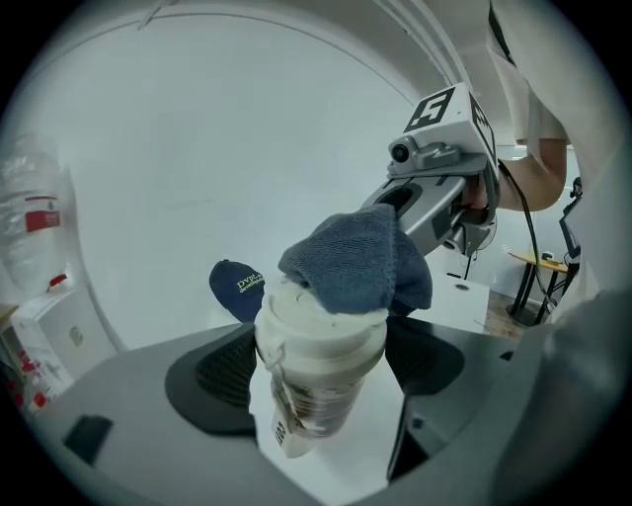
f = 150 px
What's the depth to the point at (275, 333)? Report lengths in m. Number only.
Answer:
0.061
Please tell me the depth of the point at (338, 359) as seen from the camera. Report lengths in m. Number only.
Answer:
0.058
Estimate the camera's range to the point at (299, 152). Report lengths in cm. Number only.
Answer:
55.0
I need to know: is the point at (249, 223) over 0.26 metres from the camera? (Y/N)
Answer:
Y
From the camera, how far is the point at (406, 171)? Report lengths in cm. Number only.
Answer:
12.2
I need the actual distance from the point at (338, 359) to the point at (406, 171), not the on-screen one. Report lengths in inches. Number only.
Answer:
6.3
